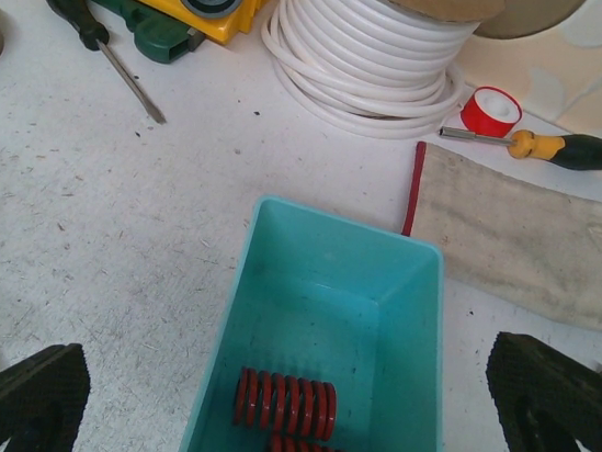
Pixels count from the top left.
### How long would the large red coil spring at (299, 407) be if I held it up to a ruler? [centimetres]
My estimate is 5.2 cm.

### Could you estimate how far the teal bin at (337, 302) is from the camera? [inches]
11.1 in.

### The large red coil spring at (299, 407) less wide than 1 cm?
no

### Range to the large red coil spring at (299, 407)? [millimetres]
It's 219 mm away.

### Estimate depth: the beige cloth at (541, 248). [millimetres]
323 mm from the camera.

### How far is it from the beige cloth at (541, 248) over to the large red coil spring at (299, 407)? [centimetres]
Somewhere around 22.9 cm.

